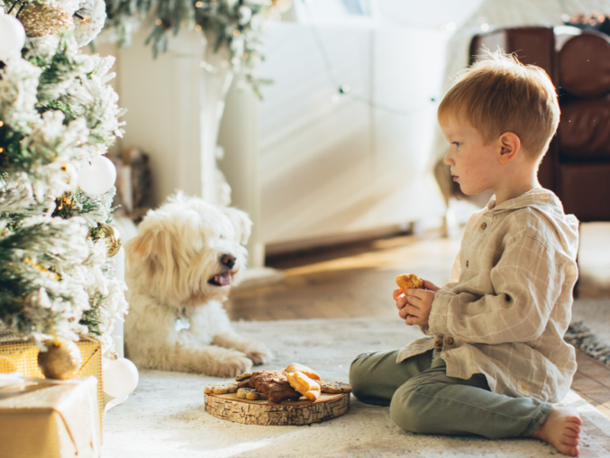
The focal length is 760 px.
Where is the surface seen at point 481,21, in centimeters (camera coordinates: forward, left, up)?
(375, -87, 103)

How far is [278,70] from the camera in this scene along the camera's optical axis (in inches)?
132

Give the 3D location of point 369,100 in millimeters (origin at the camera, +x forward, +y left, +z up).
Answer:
(3760, -321, 635)

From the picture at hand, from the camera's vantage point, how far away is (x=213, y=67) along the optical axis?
3.00m

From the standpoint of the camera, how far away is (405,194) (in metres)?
4.03

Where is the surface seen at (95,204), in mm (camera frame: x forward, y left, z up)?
(1528, 420, 50)

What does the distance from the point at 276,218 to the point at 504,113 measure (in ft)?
6.91

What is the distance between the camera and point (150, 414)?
1.56 metres

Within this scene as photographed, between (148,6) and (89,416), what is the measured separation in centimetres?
187

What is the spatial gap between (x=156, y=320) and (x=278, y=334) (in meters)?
0.44

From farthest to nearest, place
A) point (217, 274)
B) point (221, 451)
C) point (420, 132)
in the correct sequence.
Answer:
point (420, 132) → point (217, 274) → point (221, 451)

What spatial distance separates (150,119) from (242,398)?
1762 millimetres

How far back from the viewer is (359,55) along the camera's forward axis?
3.67 m

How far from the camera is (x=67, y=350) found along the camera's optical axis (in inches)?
47.7

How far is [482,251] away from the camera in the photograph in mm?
1438

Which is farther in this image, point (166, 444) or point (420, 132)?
point (420, 132)

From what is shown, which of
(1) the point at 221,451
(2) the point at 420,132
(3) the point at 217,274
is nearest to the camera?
(1) the point at 221,451

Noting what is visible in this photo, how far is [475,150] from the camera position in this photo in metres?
1.44

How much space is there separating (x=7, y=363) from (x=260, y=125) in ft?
6.95

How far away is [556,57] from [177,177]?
4.82 ft

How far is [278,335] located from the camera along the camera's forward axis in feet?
7.28

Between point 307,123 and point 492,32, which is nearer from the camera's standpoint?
point 492,32

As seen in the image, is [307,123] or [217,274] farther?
[307,123]
